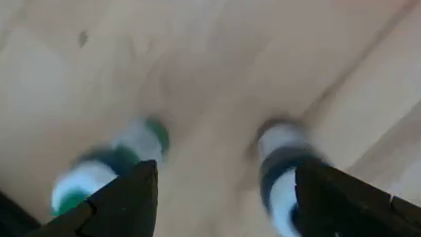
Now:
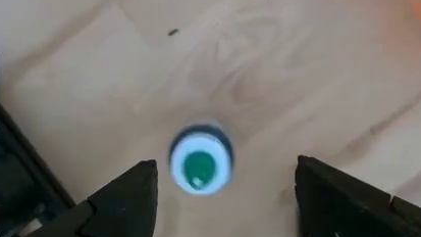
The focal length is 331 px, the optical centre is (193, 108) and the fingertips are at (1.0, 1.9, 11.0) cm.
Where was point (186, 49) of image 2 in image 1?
[101, 52]
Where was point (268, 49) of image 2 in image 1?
[185, 30]
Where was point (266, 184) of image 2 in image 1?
[223, 169]
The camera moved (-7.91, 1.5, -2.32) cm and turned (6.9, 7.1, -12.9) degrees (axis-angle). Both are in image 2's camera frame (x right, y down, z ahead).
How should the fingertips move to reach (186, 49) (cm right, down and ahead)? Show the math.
In image 1: (101, 52)
Lens distortion: small
Without the rotation = (101, 52) rotated by (-6.9, -7.1, 12.9) degrees = (68, 66)
Disparity in x = 68 - 186 = -118 px
Pixels from centre = 68 - 193 = -125 px
Depth = (focal length * move right - pixels from centre * move ahead) / disparity = (331 * (-7.91) - (-125) * (-2.32)) / (-118) = (-2618.21 - 290) / (-118) = -2908.21 / (-118) = 24.6 cm
Right of the camera = (x - centre x) * depth / focal length = (186 - 193) * 24.6 / 331 = -0.5 cm
Down from the camera = (y - centre y) * depth / focal length = (49 - 108) * 24.6 / 331 = -4.4 cm
Offset = (right, down, depth) - fingertips = (-0.5, -4.4, 24.6) - (1.0, 1.9, 11.0) = (-1.5, -6.3, 13.6) cm
Between the fingers? no
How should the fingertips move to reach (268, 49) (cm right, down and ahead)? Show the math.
In image 1: (185, 30)
Lens distortion: small
Without the rotation = (185, 30) rotated by (-6.9, -7.1, 12.9) degrees = (158, 66)
Disparity in x = 158 - 268 = -110 px
Pixels from centre = 158 - 193 = -35 px
Depth = (focal length * move right - pixels from centre * move ahead) / disparity = (331 * (-7.91) - (-35) * (-2.32)) / (-110) = (-2618.21 - 81.2) / (-110) = -2699.41 / (-110) = 24.5 cm
Right of the camera = (x - centre x) * depth / focal length = (268 - 193) * 24.5 / 331 = 5.6 cm
Down from the camera = (y - centre y) * depth / focal length = (49 - 108) * 24.5 / 331 = -4.4 cm
Offset = (right, down, depth) - fingertips = (5.6, -4.4, 24.5) - (1.0, 1.9, 11.0) = (4.6, -6.3, 13.5) cm
Between the fingers? no
